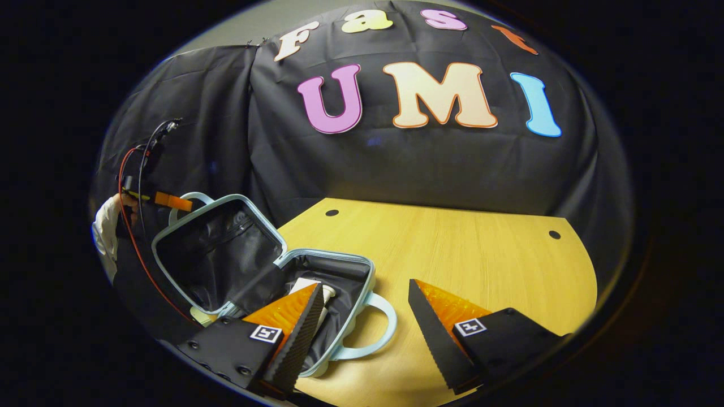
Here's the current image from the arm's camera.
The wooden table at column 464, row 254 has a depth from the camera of 428 mm.
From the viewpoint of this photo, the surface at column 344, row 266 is 354 mm away.
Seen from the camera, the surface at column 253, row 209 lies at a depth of 378 mm.
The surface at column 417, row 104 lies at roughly 520 mm from the camera.
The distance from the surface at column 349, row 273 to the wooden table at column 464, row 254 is 316 mm.
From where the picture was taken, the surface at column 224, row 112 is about 622 mm away.
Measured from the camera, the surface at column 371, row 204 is 780 mm away.
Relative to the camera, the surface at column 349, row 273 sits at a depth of 347 mm.
